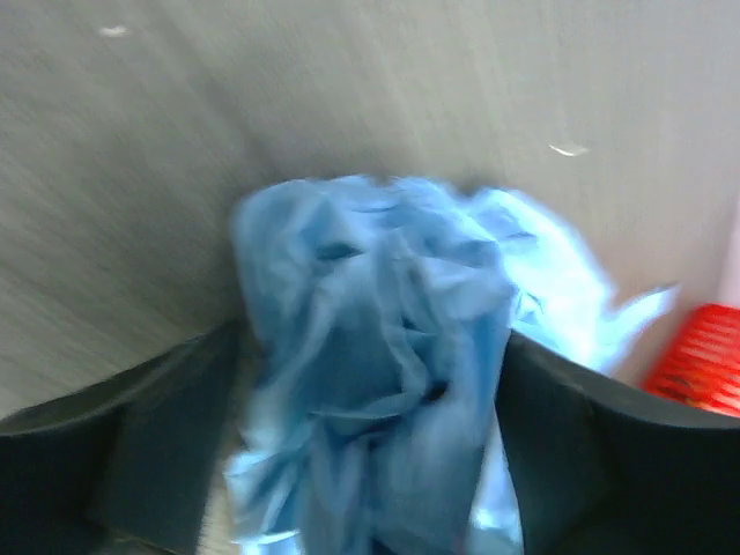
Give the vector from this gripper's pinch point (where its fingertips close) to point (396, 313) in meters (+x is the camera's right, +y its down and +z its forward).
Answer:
(0.010, -0.008, -0.018)

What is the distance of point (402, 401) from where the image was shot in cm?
12.6

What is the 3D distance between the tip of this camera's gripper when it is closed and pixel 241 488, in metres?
0.07

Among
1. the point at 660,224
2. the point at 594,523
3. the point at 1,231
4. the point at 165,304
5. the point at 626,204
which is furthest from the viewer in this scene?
the point at 660,224

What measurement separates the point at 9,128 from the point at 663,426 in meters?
0.14

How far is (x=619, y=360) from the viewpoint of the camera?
0.43 metres

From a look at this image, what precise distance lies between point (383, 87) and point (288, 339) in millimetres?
91

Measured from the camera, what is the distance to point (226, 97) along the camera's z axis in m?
0.12

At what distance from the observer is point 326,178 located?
0.15m

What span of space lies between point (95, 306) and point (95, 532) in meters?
0.07

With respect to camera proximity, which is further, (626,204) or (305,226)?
(626,204)

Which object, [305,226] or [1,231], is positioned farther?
[305,226]

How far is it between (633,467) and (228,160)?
0.12 metres

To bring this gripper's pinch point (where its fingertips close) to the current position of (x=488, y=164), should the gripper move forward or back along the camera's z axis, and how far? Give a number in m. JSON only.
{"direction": "forward", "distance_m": 0.057}

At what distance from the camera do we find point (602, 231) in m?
0.31

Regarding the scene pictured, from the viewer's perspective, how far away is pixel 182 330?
0.466ft

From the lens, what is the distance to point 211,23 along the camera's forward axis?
11.6 centimetres

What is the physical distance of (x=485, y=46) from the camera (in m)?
0.18

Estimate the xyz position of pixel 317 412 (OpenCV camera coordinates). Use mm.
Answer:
(-17, 41, 141)

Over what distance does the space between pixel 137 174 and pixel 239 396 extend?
0.08 metres

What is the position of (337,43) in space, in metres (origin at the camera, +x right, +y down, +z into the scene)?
(-0.011, -0.073, 0.140)

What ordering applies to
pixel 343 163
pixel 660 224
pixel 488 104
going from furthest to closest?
1. pixel 660 224
2. pixel 488 104
3. pixel 343 163

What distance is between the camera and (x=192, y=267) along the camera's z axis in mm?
137

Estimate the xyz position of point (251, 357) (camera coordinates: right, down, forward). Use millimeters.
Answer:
(-42, 27, 160)

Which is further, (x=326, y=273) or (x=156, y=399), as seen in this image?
(x=326, y=273)

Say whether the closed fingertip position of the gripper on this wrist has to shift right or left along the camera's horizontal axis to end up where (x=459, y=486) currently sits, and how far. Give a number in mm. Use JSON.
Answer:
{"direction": "right", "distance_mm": 26}

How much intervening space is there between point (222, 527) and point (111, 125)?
0.504 ft
